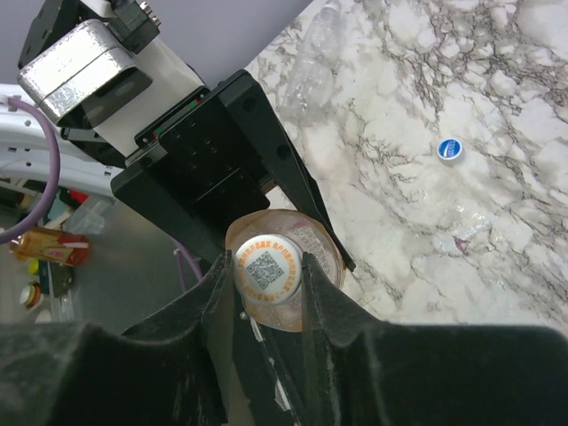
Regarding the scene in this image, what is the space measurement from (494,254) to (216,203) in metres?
0.321

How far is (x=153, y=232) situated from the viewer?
0.711 m

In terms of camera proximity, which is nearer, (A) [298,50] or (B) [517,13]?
(B) [517,13]

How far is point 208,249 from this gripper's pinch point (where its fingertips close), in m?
0.066

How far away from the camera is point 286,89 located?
62.5 cm

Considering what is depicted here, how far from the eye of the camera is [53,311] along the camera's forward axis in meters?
0.839

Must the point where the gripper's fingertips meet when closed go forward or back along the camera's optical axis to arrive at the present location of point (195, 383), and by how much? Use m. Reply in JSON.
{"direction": "back", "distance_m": 0.084}

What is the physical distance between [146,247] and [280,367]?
15.30 inches

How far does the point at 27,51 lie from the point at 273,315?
0.219 meters

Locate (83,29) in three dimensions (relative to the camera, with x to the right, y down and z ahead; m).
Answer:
(-0.079, -0.072, 0.134)

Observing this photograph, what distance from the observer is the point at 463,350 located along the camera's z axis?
0.105 feet

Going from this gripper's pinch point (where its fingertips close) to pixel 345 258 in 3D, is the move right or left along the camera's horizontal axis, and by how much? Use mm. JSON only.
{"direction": "right", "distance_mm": 41}

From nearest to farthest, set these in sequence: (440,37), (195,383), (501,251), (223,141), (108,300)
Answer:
(195,383), (223,141), (501,251), (440,37), (108,300)

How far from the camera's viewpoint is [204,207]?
225 millimetres

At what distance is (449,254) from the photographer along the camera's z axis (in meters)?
0.408

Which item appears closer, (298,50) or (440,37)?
(440,37)

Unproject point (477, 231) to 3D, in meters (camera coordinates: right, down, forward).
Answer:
(0.220, 0.018, 0.399)

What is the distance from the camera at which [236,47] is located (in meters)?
0.701

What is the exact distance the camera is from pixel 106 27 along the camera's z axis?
0.139m

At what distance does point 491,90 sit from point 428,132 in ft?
0.287

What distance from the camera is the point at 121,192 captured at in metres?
0.177

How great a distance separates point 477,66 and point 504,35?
4.8 centimetres

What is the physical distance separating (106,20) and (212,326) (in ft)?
0.449

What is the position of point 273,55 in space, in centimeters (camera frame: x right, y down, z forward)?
(-2.5, -30.9, 66.8)

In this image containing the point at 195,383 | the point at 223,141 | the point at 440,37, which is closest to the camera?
the point at 195,383

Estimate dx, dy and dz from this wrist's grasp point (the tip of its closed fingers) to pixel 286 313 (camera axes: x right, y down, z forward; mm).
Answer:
(6, 29, 23)
